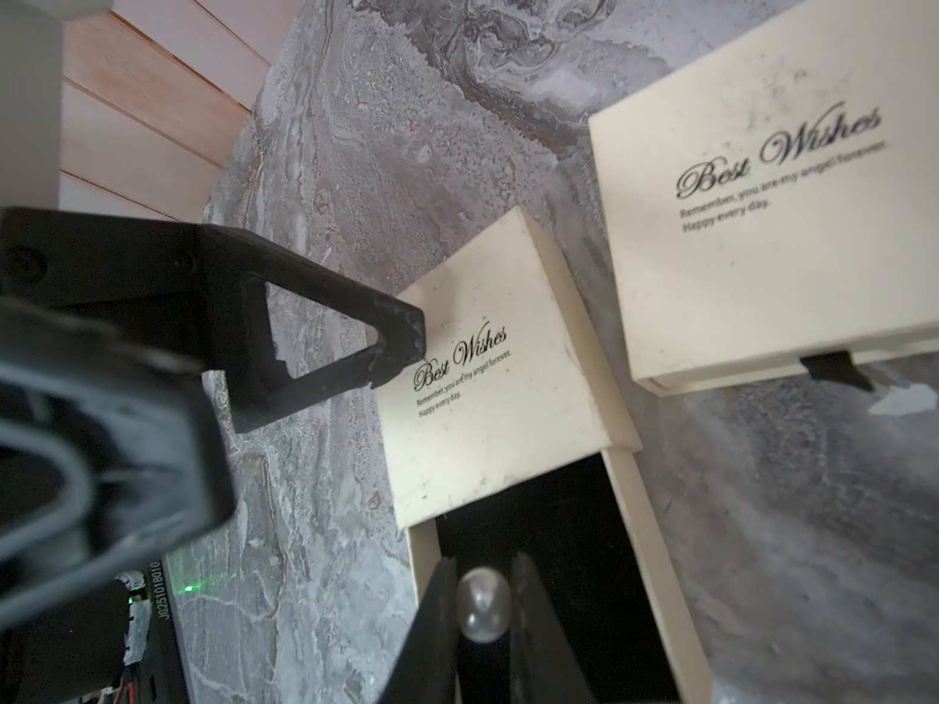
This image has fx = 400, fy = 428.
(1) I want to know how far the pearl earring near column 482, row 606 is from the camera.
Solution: 7.9cm
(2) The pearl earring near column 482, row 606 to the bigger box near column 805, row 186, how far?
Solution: 11.0cm
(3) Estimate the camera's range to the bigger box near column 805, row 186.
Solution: 9.0cm
